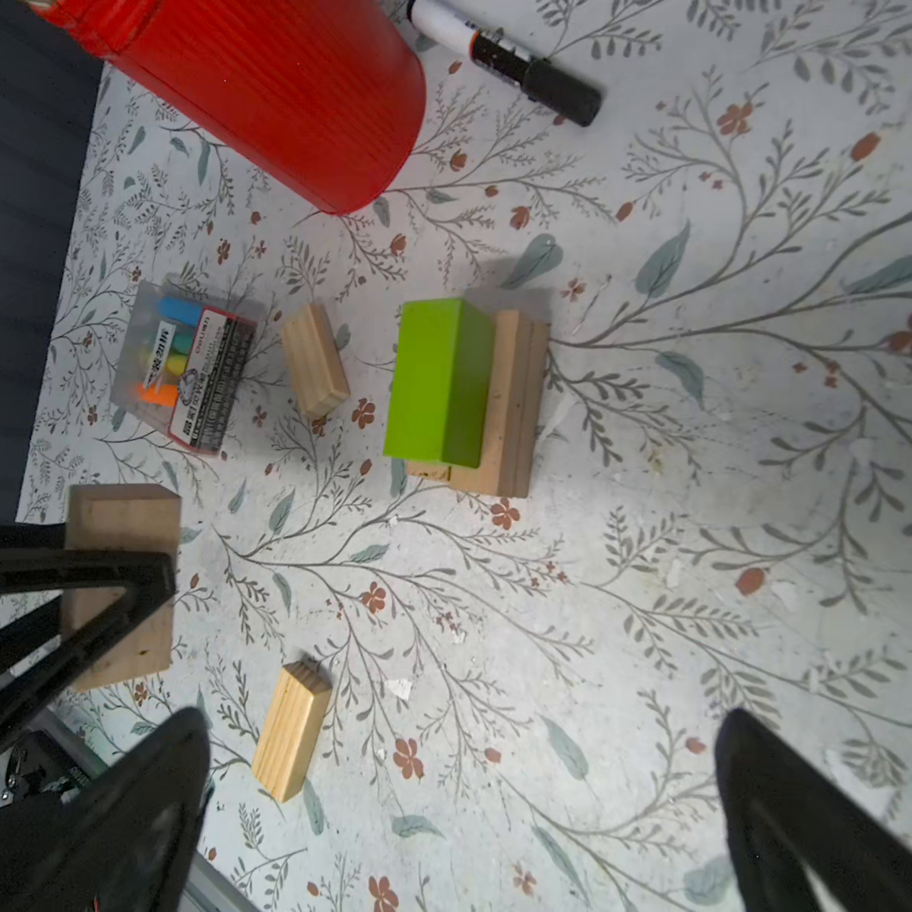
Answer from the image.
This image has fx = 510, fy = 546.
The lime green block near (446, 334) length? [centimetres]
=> 6.0cm.
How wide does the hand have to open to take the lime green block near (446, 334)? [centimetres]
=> 3.8cm.
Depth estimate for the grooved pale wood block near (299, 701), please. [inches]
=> 10.8in.
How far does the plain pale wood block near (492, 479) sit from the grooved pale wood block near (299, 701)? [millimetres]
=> 164mm.
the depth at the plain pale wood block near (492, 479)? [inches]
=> 8.4in.
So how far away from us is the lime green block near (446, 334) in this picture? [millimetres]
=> 198mm.
